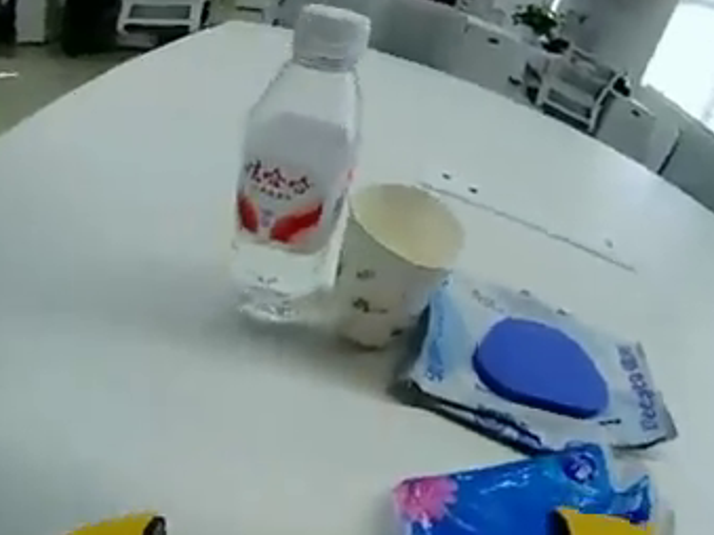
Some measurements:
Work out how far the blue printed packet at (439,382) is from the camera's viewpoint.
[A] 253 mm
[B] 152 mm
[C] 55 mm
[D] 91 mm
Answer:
[A]
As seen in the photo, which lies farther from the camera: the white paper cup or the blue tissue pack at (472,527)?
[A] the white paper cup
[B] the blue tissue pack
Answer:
[A]
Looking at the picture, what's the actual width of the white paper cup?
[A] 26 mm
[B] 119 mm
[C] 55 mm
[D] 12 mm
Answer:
[C]
